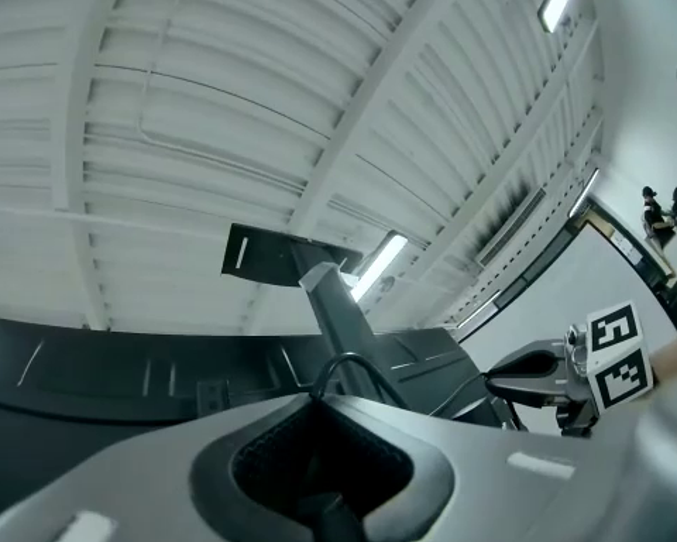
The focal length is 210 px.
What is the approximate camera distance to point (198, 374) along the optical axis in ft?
0.674

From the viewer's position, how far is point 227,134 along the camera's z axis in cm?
100.7

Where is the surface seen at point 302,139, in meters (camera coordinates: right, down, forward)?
(-0.205, -0.826, 1.214)

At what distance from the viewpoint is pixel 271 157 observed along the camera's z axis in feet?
3.960

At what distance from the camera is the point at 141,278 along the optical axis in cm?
129.5

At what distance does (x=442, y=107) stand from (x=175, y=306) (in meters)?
2.798

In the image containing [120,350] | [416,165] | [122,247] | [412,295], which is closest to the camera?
[120,350]

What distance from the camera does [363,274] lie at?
1.663 metres

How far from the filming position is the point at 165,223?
3.791 feet

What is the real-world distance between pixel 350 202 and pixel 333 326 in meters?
1.591

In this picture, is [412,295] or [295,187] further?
[412,295]

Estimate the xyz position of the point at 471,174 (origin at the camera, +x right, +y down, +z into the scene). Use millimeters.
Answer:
(1381, -1003, 1979)

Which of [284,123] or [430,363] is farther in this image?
[284,123]

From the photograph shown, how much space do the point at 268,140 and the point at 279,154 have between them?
114 mm

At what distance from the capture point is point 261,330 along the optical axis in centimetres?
228.7

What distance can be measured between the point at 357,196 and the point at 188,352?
1639 millimetres

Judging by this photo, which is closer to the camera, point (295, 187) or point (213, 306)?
point (295, 187)

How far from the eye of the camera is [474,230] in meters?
2.727

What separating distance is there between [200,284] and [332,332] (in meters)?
1.812

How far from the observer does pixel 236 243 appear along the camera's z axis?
0.310m

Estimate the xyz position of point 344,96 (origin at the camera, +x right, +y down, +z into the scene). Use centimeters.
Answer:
(6.5, -106.4, 112.5)

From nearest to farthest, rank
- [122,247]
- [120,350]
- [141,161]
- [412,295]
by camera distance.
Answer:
1. [120,350]
2. [141,161]
3. [122,247]
4. [412,295]

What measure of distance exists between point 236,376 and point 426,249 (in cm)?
264.3
